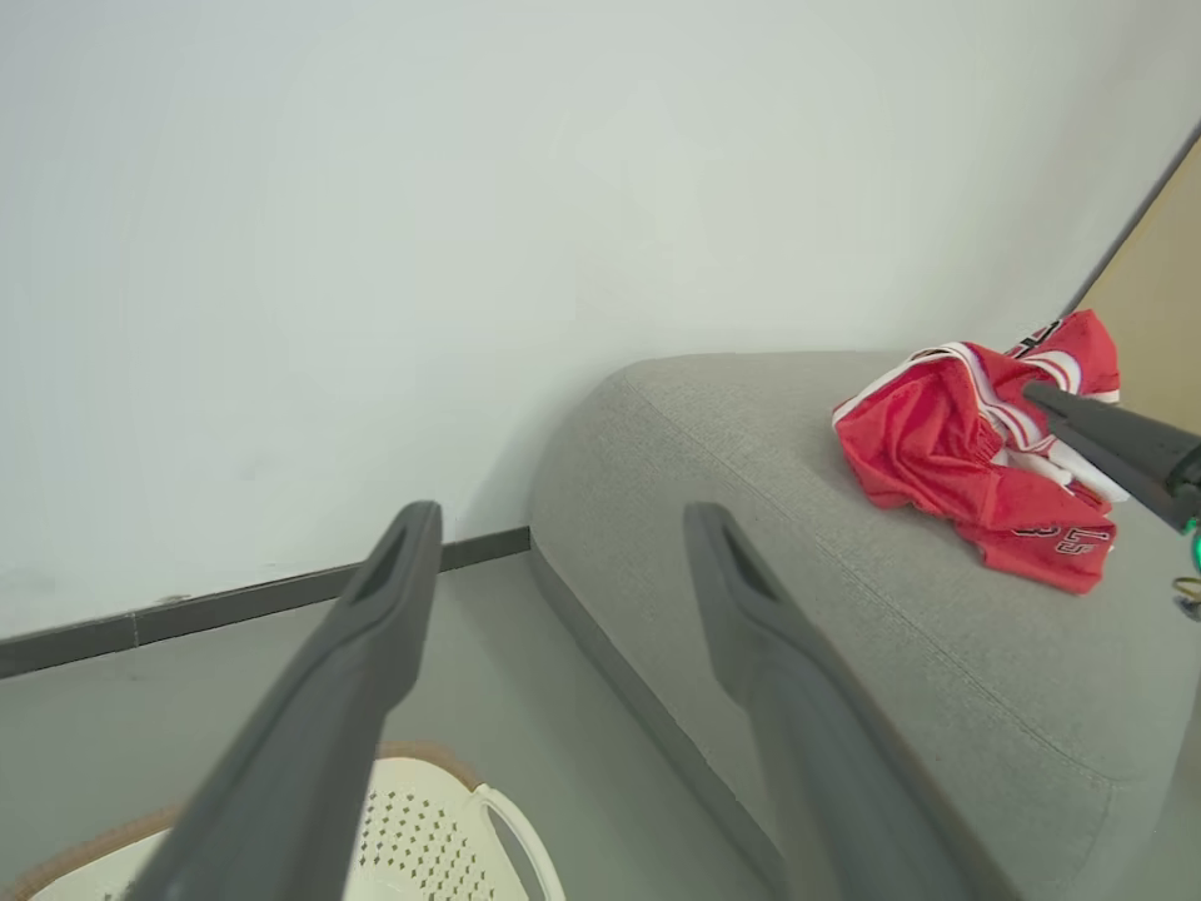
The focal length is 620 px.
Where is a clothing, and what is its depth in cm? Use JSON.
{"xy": [951, 448], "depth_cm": 45.0}
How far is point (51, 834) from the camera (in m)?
0.41
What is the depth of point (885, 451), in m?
0.47
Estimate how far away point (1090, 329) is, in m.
0.36
